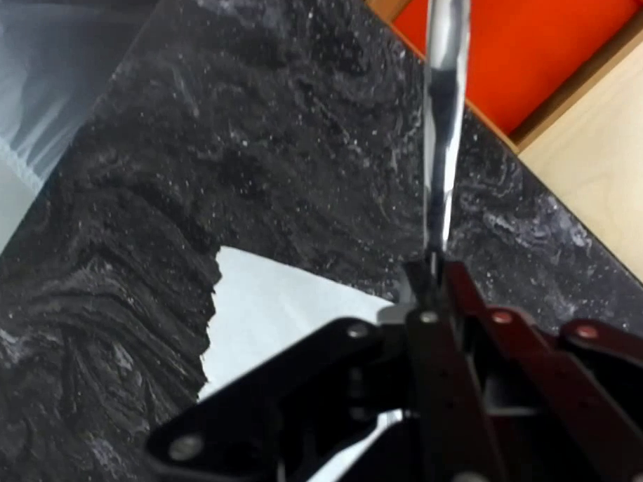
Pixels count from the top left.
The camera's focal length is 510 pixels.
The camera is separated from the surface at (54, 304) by 40 cm.
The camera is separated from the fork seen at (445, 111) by 15 cm.
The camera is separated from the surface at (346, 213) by 30 cm.
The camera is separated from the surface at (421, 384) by 9 cm.
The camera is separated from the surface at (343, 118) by 29 cm.
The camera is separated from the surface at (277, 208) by 32 cm.
